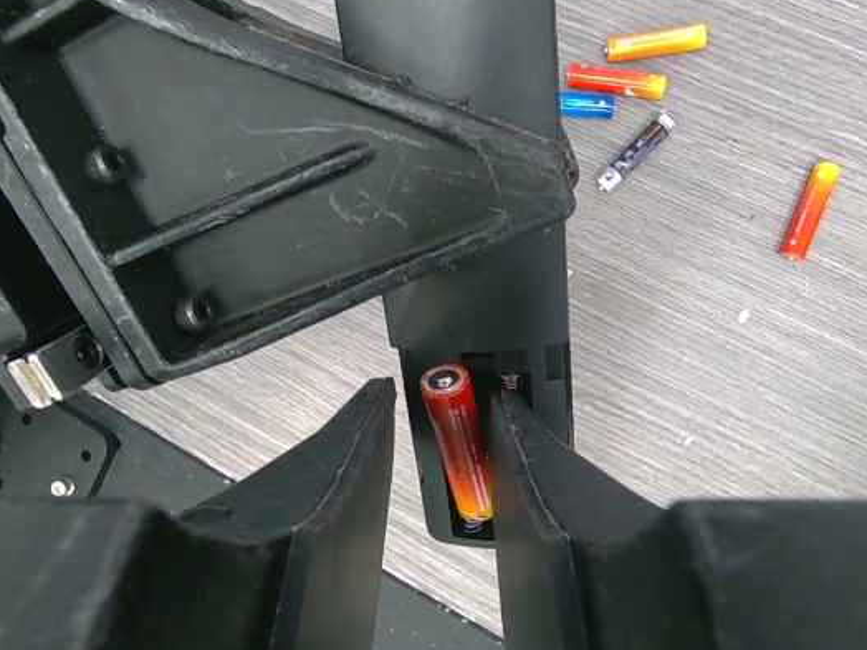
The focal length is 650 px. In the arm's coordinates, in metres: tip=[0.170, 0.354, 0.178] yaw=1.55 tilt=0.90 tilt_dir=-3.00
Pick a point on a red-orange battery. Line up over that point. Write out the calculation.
Red-orange battery: pixel (445, 386)
Going straight down, the gripper lands at: (438, 401)
Error right in the picture ≈ 0.005 m
Error up in the picture ≈ 0.005 m
Picture right, in the arm's axes = (cos(yaw), sin(yaw)) = (cos(1.55), sin(1.55)) = (0.021, 1.000)
Picture up, in the arm's axes = (-sin(yaw), cos(yaw)) = (-1.000, 0.021)
Move = error right × picture right + error up × picture up = 0.005 × (0.021, 1.000) + 0.005 × (-1.000, 0.021) = (-0.005, 0.005) m
Target = tip + move = (0.170, 0.354) + (-0.005, 0.005) = (0.165, 0.359) m
Length of the move = √((-0.005)² + 0.005²) = 0.007 m
Lined up before the move (within 0.02 m)? 0.007 < 0.02, so yes
